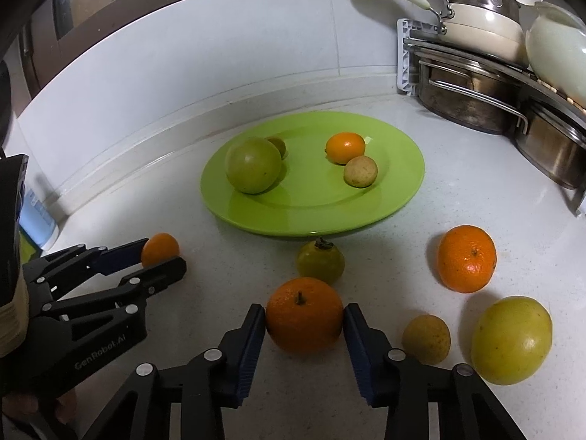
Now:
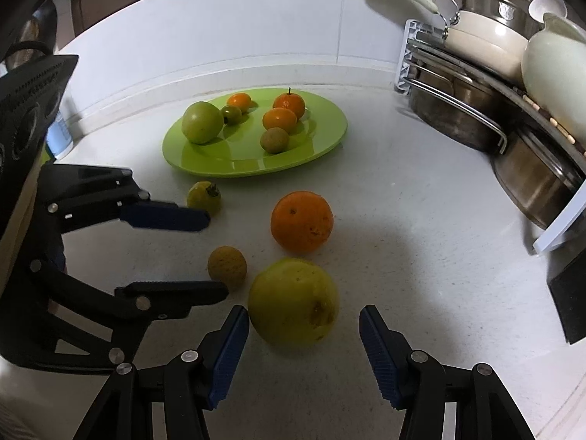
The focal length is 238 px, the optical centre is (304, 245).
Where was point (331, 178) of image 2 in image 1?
[434, 201]
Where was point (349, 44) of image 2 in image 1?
[348, 54]
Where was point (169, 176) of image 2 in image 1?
[238, 245]
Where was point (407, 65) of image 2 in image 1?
[407, 66]
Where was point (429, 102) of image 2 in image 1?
[449, 99]
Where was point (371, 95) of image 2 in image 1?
[385, 103]
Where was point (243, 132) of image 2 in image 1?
[302, 169]
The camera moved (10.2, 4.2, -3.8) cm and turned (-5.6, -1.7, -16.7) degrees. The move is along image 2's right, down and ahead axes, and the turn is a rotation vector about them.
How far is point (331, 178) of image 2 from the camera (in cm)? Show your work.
Same point in image 1: (434, 201)
Lens distortion: too large to triangulate
Depth ≈ 21.6 cm
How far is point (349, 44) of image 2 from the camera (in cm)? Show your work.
Same point in image 1: (348, 54)
Lens distortion: too large to triangulate
Depth ≈ 31.9 cm
